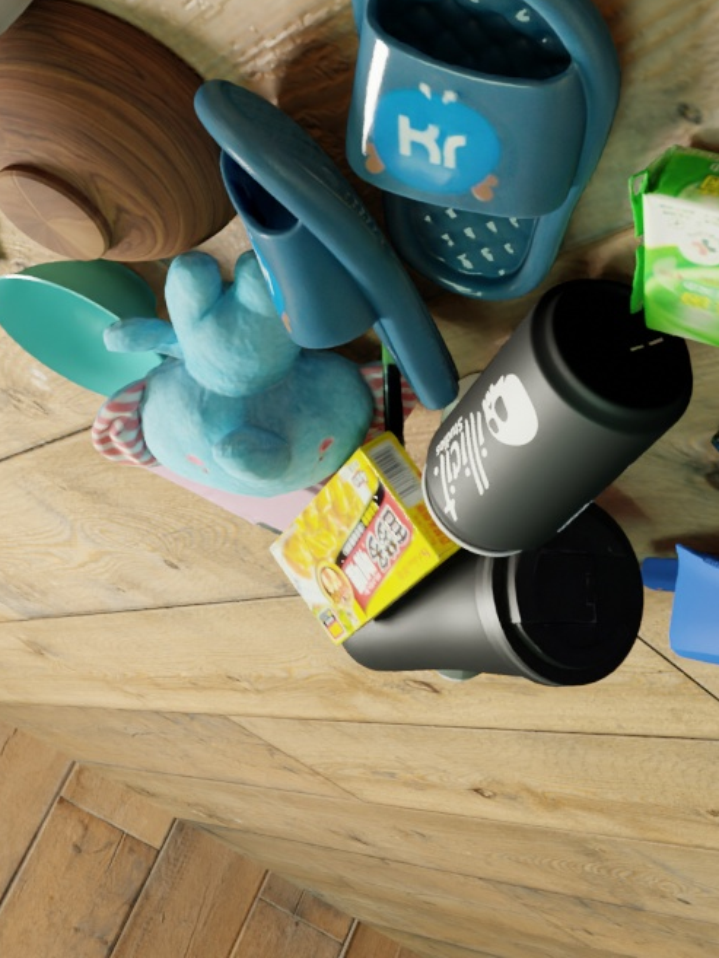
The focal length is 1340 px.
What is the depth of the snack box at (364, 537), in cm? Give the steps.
Opposite edges: (287, 576), (419, 471)
True size across the line of sight ≈ 9.8 cm
Apparent size = √((419 - 287)² + (576 - 471)²) = 169 px
Depth = focal length × true size / apparent size = 1340 × 9.8 / 169 = 77.7 cm
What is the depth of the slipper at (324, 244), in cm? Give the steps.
Opposite edges: (258, 95), (426, 407)
True size across the line of sight ≈ 15.9 cm
Apparent size = √((426 - 258)² + (407 - 95)²) = 354 px
Depth = focal length × true size / apparent size = 1340 × 15.9 / 354 = 60.2 cm
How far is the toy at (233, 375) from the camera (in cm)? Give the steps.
Opposite edges: (100, 409), (375, 409)
True size across the line of sight ≈ 14.7 cm
Apparent size = 375 - 100 = 275 px
Depth = focal length × true size / apparent size = 1340 × 14.7 / 275 = 71.6 cm
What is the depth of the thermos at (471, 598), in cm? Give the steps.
Opposite edges: (350, 657), (638, 560)
True size across the line of sight ≈ 18.4 cm
Apparent size = √((638 - 350)² + (657 - 560)²) = 304 px
Depth = focal length × true size / apparent size = 1340 × 18.4 / 304 = 81.1 cm
